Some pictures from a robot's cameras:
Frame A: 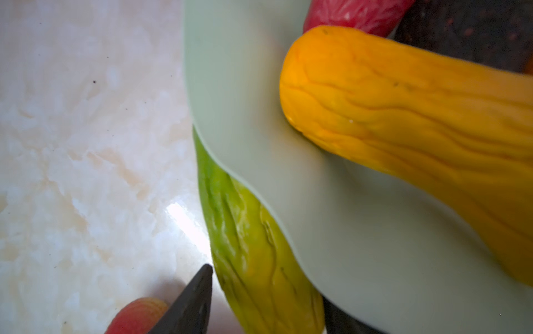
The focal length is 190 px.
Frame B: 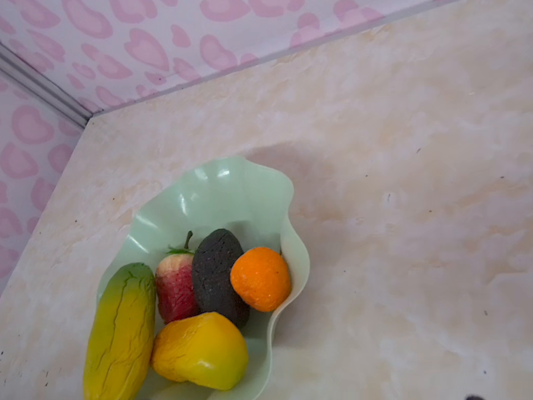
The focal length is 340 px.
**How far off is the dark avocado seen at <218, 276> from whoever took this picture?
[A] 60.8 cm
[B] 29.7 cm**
[B] 29.7 cm

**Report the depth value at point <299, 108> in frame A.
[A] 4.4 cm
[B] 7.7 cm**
[B] 7.7 cm

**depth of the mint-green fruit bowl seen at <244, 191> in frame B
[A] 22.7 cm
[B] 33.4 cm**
[B] 33.4 cm

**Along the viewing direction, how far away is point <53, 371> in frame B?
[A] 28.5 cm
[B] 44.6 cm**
[B] 44.6 cm

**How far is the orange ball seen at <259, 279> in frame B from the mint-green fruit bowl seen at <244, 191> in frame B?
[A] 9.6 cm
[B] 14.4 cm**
[A] 9.6 cm

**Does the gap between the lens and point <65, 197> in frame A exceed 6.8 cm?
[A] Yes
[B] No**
[A] Yes

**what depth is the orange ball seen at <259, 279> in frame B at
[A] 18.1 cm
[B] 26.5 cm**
[B] 26.5 cm

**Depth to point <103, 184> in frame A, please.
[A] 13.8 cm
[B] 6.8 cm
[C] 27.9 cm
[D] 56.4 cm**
[A] 13.8 cm

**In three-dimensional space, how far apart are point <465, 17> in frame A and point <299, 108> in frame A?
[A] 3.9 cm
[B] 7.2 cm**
[B] 7.2 cm

